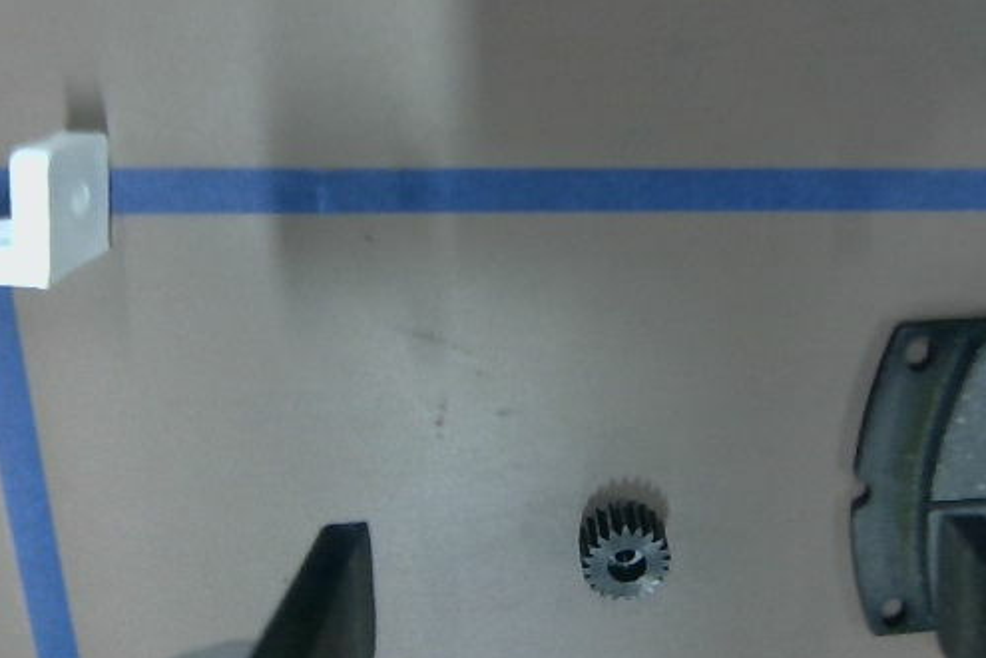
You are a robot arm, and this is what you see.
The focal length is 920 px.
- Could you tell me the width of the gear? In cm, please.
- 2.1 cm
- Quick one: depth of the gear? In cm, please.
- 21.9 cm
